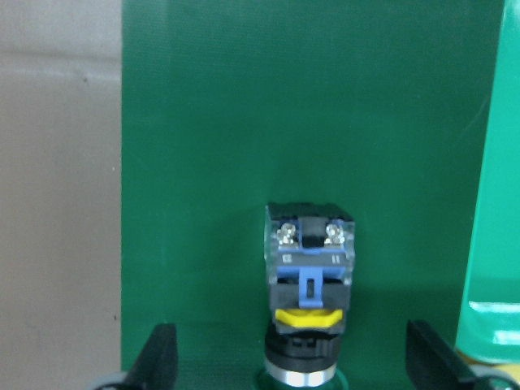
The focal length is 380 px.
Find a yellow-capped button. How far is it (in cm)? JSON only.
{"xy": [293, 317], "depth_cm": 14.5}
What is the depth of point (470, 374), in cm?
11.0
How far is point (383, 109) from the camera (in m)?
0.151
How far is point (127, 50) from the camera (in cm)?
14.5
